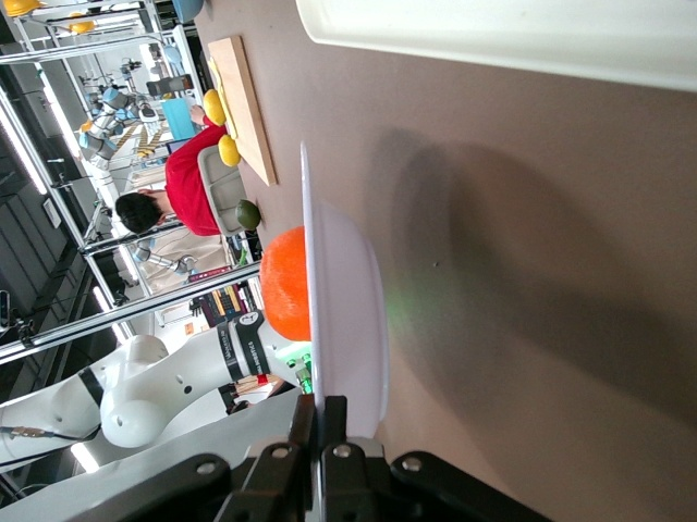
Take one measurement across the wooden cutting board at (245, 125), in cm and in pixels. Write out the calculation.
Actual size ≈ 23.6 cm
Opposite edges: (224, 39), (257, 173)
Apparent size = √((257 − 224)² + (173 − 39)²) = 138 px
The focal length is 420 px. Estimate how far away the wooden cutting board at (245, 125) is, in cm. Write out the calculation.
Depth = focal length × actual size / apparent size = 420 × 23.6 / 138 = 71.8 cm
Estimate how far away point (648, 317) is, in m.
0.15
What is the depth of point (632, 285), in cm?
15.0
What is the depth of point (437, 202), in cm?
25.7
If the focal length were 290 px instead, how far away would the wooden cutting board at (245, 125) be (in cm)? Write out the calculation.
Depth = focal length × actual size / apparent size = 290 × 23.6 / 138 = 49.6 cm
